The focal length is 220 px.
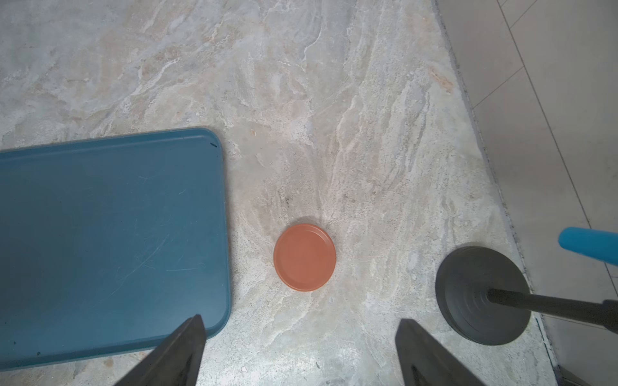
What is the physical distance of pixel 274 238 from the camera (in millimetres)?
303

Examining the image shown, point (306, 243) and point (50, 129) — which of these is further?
point (50, 129)

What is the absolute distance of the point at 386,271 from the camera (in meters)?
0.296

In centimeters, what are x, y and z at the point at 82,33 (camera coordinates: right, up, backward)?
(-36.6, 27.1, -36.6)

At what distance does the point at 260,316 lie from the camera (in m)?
0.283

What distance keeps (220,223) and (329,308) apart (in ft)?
0.604

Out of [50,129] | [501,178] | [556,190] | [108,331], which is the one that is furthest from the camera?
[50,129]

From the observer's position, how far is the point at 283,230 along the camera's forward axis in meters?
0.304

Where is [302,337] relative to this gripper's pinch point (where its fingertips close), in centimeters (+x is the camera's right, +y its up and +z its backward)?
(0.3, -10.9, -18.4)

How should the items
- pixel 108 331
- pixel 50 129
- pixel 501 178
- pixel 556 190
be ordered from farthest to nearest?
pixel 50 129 > pixel 501 178 > pixel 108 331 > pixel 556 190

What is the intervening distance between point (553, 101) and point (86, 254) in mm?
598

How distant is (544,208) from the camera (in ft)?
0.871

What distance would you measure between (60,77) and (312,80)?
405 mm

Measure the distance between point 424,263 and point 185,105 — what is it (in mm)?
419

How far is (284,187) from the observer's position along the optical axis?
318 millimetres

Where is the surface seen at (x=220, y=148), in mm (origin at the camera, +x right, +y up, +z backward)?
(-119, 79, -324)

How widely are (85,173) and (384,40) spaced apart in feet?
1.672

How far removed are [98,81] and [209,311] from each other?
1.255ft

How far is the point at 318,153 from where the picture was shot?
329mm

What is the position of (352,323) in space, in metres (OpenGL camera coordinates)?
(0.070, -0.144, -0.283)

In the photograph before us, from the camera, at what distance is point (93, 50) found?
360mm

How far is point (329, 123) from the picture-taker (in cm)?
33.9

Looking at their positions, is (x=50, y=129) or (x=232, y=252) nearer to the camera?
(x=232, y=252)

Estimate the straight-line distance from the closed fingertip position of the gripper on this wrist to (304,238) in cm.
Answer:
19.4

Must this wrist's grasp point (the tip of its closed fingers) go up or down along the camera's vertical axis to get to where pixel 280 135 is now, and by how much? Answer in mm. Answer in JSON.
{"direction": "up", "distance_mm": 149}

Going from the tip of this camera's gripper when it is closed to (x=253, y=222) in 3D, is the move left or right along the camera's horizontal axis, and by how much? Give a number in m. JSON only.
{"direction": "left", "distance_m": 0.065}

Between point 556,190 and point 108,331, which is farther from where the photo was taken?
point 108,331
